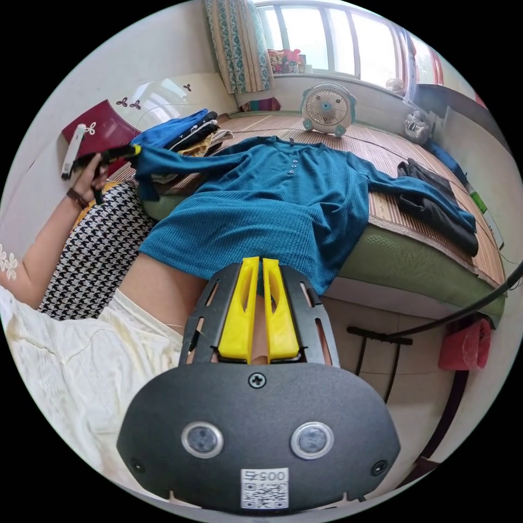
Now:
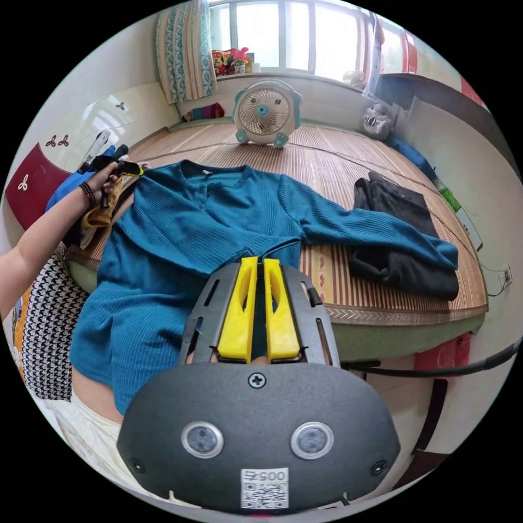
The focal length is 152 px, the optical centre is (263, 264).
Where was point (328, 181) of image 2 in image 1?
[378, 162]
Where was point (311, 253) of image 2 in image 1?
[373, 195]
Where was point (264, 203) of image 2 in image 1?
[338, 166]
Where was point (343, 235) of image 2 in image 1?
[393, 185]
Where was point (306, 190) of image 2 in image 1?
[366, 163]
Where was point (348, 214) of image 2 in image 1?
[394, 179]
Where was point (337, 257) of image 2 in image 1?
[389, 200]
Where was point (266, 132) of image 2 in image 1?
[328, 123]
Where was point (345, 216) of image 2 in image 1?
[392, 180]
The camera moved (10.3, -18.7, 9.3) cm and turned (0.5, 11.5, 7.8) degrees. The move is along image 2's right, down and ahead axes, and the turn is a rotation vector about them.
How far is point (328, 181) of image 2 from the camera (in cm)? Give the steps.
Same point in image 1: (378, 162)
Lens distortion: too large to triangulate
Depth ≈ 36.8 cm
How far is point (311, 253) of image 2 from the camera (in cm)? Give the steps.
Same point in image 1: (373, 195)
Lens distortion: too large to triangulate
Depth ≈ 26.3 cm
